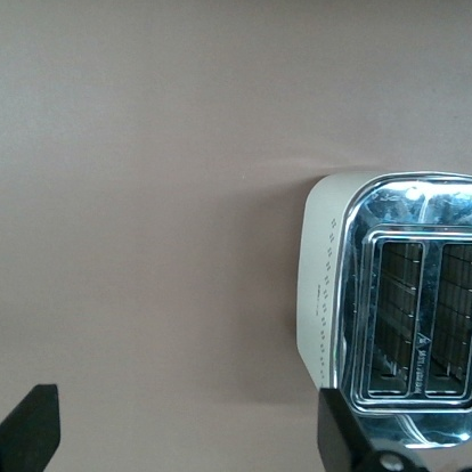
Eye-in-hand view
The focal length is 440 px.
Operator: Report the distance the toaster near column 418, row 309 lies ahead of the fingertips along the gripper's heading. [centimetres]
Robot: approx. 21.6 cm
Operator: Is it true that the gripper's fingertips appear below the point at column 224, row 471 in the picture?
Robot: no
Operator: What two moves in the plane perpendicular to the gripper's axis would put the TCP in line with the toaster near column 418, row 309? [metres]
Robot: right by 0.185 m / down by 0.029 m
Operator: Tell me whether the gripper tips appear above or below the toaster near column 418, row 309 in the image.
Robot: below
